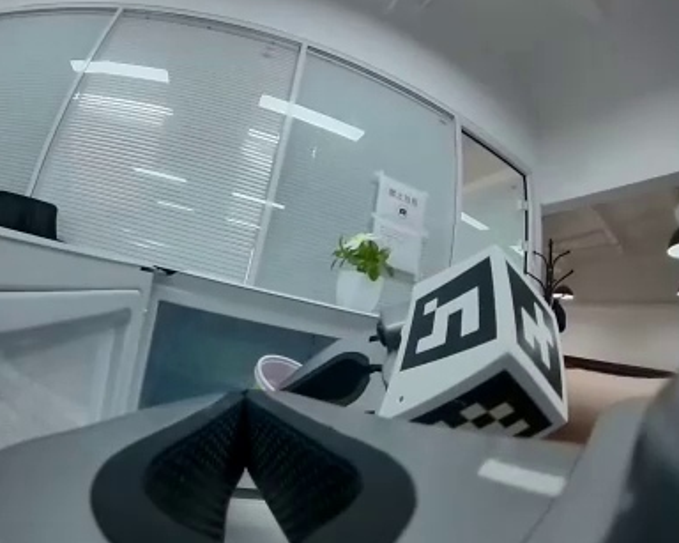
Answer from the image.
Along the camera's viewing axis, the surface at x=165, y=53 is 0.89 m out.
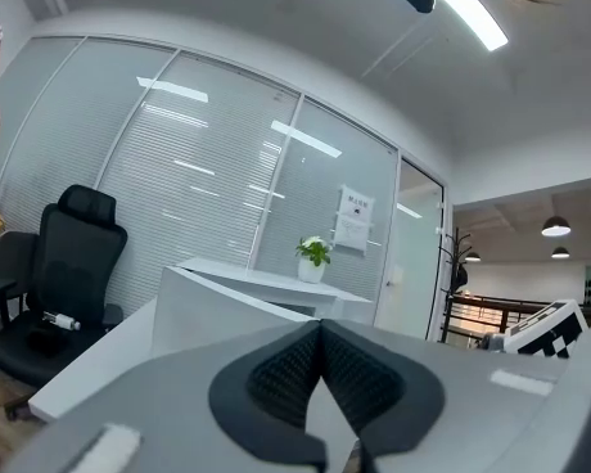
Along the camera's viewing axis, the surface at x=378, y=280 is 1.55 m out.
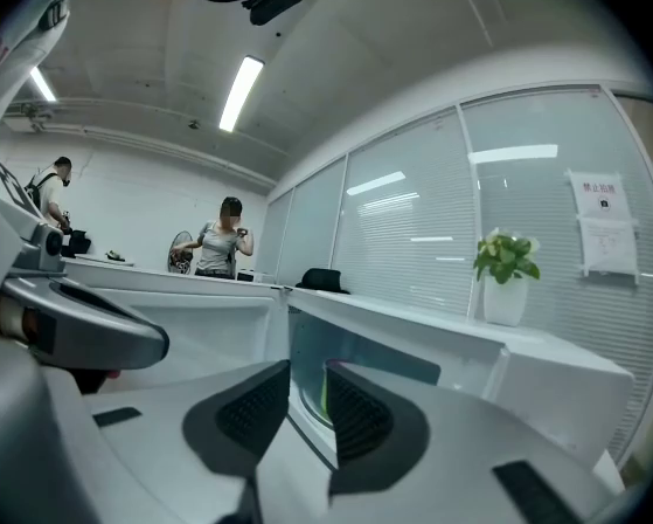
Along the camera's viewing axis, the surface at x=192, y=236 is 2.56 m out.
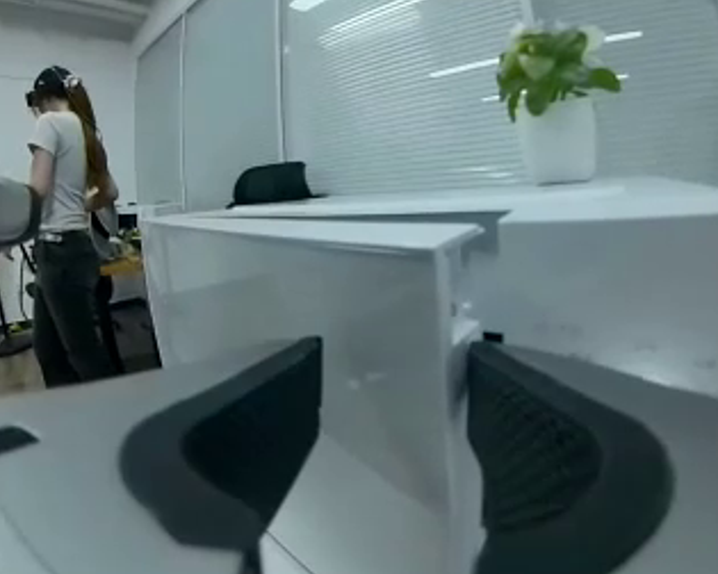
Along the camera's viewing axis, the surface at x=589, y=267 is 0.09 m out.
